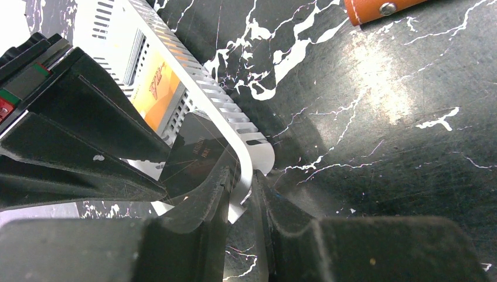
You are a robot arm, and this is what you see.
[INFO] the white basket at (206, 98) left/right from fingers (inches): 0.8 left
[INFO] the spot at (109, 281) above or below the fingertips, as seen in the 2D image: below
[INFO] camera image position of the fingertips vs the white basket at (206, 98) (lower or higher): lower
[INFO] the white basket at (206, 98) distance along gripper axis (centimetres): 3.2
